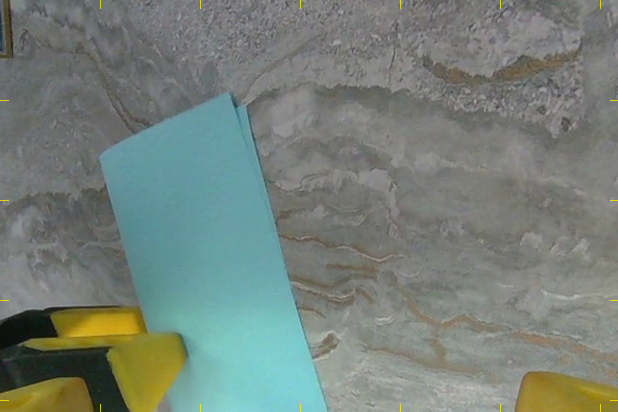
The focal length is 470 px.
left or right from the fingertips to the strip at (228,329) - Left
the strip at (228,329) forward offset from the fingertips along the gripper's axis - 110 millimeters
